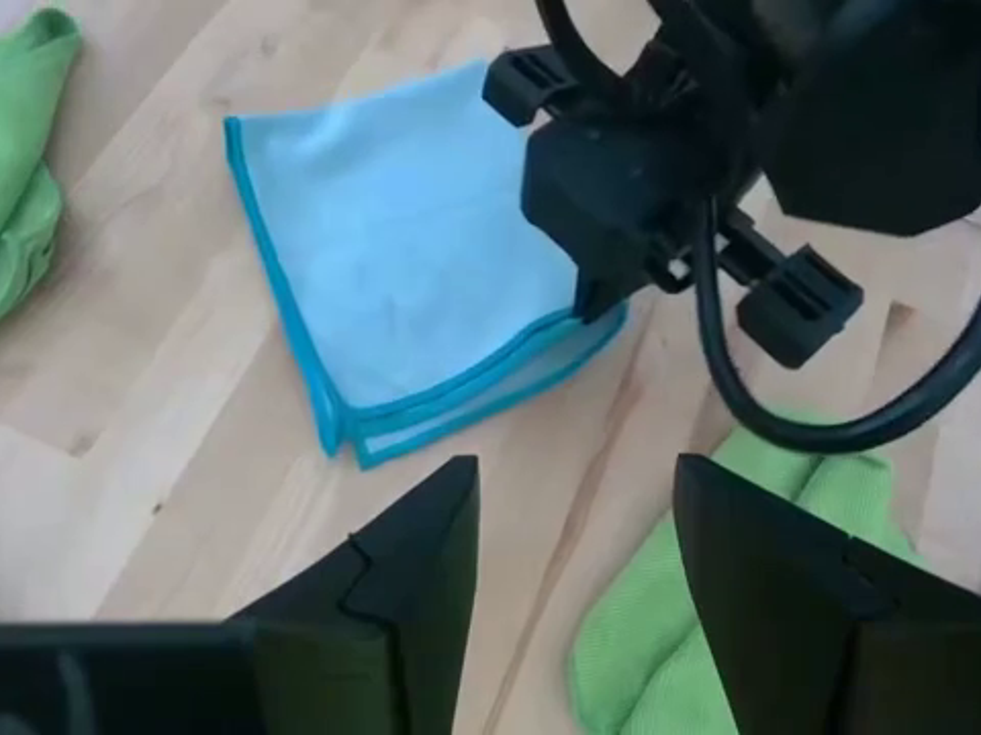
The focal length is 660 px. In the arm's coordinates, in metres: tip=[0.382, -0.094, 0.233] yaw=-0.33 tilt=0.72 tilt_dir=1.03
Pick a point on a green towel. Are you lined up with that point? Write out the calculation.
Green towel: at (648, 633)
Going straight down, the gripper lands at: (459, 574)
Gap right in the image ≈ 0.090 m
Gap up in the image ≈ -0.028 m
Image right, in the arm's axes = (cos(yaw), sin(yaw)) = (cos(-0.33), sin(-0.33)) = (0.946, -0.324)
Image up, in the arm's axes = (-sin(yaw), cos(yaw)) = (0.324, 0.946)
Move = gap right · image right + gap up · image up = 0.090 · (0.946, -0.324) + (-0.028) · (0.324, 0.946) = (0.076, -0.056) m
Target = tip + move = (0.382, -0.094) + (0.076, -0.056) = (0.458, -0.150) m
Length of the move = √(0.076² + (-0.056)²) = 0.094 m
Lined up (within 0.02 m)? 0.094 ≥ 0.02, so no
